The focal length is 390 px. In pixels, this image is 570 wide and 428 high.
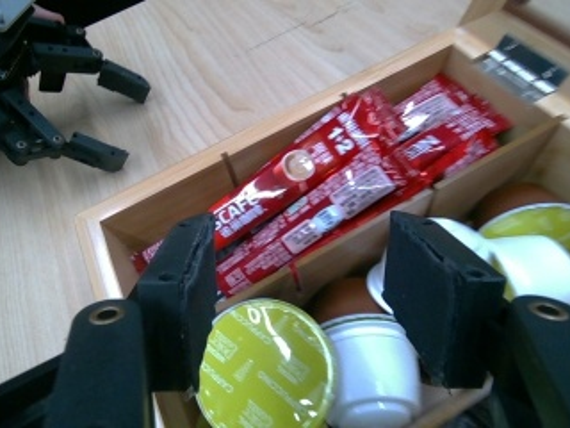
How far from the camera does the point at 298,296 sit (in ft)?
0.592

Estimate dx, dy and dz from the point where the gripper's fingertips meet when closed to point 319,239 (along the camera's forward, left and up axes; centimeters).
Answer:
(6.6, -1.2, -0.5)

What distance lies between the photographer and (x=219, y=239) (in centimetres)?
18.6

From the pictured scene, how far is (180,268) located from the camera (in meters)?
0.074

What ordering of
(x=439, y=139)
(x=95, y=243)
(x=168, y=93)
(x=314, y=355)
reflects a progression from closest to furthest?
1. (x=314, y=355)
2. (x=95, y=243)
3. (x=439, y=139)
4. (x=168, y=93)

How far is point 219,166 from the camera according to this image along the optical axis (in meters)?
0.192

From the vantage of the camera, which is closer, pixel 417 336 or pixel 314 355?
pixel 417 336

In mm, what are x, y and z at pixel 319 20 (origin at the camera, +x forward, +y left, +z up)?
(356, -32, 177)

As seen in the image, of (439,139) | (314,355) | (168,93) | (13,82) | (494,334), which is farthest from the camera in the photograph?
(168,93)

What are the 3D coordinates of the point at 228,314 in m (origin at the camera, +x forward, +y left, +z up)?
(0.150, 0.022, -0.039)

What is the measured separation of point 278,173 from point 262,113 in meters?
0.137

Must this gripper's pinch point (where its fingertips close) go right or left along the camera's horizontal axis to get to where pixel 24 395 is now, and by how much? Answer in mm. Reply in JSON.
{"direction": "left", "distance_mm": 48}

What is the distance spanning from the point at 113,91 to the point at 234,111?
0.104 m

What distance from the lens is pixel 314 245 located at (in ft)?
0.590

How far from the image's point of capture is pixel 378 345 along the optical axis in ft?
0.497

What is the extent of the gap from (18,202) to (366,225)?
10.76 inches

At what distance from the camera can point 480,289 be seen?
6.9 centimetres

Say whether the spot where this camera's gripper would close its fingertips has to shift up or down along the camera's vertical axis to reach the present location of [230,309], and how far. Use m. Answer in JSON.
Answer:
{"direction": "down", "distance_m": 0.031}

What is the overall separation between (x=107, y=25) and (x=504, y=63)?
1.244ft

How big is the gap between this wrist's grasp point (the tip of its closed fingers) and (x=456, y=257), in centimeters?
4.7

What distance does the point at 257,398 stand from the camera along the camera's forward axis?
0.137 m

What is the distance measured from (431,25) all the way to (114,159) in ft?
0.921

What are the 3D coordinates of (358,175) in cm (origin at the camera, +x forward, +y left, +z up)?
(17.2, -3.2, 1.7)

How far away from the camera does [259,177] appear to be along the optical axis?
7.30 inches

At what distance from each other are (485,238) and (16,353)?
0.888ft

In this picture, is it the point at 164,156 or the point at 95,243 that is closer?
the point at 95,243

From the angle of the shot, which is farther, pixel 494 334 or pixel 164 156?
pixel 164 156
